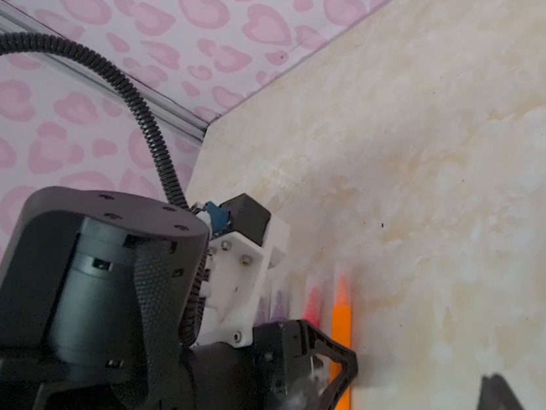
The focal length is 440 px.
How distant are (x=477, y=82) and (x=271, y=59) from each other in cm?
42.0

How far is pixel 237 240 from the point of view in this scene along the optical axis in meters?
0.30

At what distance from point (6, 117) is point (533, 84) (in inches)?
28.68

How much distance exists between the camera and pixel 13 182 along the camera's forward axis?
0.74 metres

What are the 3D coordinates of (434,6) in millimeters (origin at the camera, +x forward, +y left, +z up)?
(430, -171, 199)

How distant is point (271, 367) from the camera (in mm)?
263

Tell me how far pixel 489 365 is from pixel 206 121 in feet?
2.42

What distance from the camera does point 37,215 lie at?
18.0 cm

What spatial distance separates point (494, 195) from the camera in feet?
0.95

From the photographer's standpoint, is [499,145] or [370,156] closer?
[499,145]

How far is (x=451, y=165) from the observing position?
333 mm

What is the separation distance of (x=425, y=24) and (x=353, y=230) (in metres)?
0.22

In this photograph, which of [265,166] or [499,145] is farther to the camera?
[265,166]

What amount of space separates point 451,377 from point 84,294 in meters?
0.21

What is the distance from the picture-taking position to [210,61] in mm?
748

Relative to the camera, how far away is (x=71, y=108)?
2.638 feet

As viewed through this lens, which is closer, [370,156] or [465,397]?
[465,397]

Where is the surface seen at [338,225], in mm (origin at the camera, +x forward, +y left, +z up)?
(425, -65, -18)

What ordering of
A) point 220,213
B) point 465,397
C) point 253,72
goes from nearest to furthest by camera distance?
point 465,397, point 220,213, point 253,72

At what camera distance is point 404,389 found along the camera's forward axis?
299 millimetres

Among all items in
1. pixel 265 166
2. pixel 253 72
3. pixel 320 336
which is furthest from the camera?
pixel 253 72

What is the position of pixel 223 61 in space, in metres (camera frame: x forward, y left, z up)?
(0.739, 0.073, 0.219)

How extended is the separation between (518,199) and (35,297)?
0.854ft
